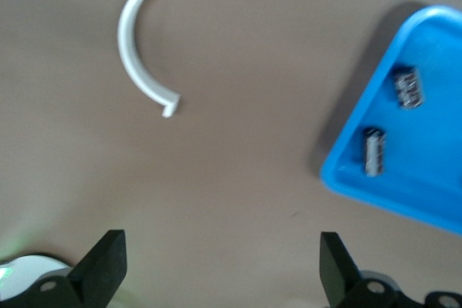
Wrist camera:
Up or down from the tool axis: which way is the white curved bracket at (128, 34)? up
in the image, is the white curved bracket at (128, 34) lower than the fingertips no
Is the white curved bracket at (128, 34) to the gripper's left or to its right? left
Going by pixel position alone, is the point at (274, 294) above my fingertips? no
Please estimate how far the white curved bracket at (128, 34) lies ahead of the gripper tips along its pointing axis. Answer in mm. about 248mm
